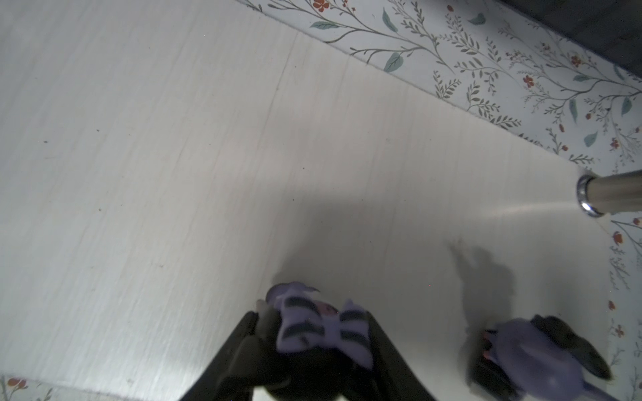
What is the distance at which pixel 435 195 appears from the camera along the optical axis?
0.144 metres

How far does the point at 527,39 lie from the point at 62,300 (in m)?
0.473

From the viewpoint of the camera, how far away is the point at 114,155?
0.110 m

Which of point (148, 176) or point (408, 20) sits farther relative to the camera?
point (408, 20)

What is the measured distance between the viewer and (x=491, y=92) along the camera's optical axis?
25.3 centimetres

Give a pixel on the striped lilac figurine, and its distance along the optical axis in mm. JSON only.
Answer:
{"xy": [323, 326], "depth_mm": 67}

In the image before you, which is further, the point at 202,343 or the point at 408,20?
the point at 408,20

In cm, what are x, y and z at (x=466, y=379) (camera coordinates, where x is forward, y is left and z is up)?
(13.1, -9.2, -10.1)

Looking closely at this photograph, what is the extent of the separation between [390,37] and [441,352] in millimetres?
261

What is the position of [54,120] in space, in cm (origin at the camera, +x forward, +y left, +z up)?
(10.7, 12.1, 3.3)

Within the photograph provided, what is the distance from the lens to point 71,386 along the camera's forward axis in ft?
0.313

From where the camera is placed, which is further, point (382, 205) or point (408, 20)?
point (408, 20)

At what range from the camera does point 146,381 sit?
101mm

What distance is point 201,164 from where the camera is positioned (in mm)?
118

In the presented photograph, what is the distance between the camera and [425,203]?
14.2cm

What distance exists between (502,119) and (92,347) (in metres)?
0.375

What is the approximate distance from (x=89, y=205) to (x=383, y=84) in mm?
173

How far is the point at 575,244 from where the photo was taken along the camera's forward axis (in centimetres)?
16.3
